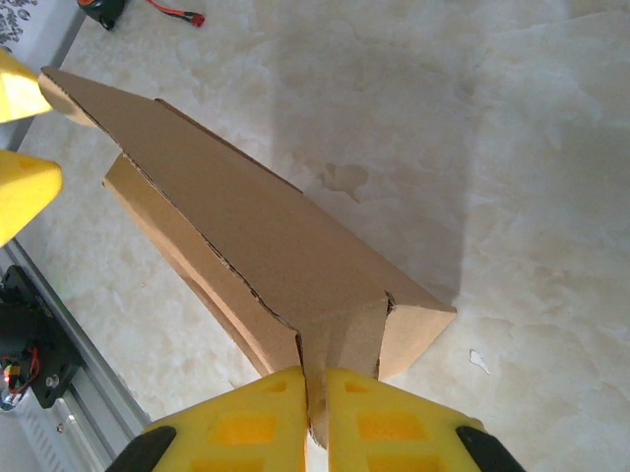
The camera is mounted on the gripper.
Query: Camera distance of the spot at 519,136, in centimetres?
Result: About 25.4 cm
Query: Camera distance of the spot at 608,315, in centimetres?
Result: About 21.4 cm
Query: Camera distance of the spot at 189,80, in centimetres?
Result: About 42.1 cm
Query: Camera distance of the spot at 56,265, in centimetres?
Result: About 47.0 cm
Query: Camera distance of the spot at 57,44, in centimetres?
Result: About 60.2 cm
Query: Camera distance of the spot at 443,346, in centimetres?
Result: About 25.1 cm
